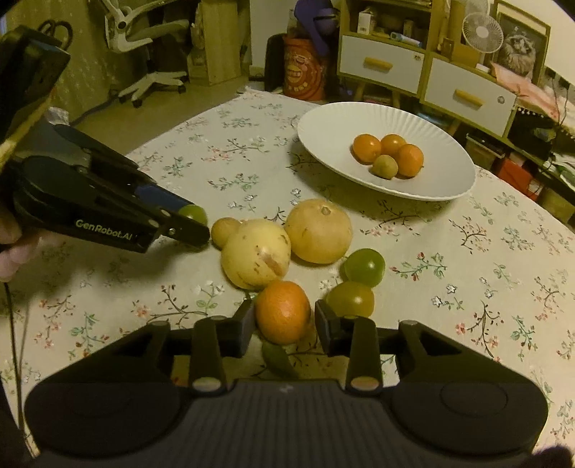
The spot at pixel 467,430 or the spot at pixel 217,30, farther from camera? Answer: spot at pixel 217,30
The spot at pixel 64,334 or the spot at pixel 374,115, farther from camera? Answer: spot at pixel 374,115
The spot at pixel 257,103 or the spot at pixel 251,285, farther from camera? Answer: spot at pixel 257,103
From the camera, how far is the spot at pixel 368,417, in millimeters? Number only. Answer: 43
Judging from the image, how far is the spot at pixel 257,103 from the spot at pixel 217,30, in millimeters? Number only. Answer: 1479
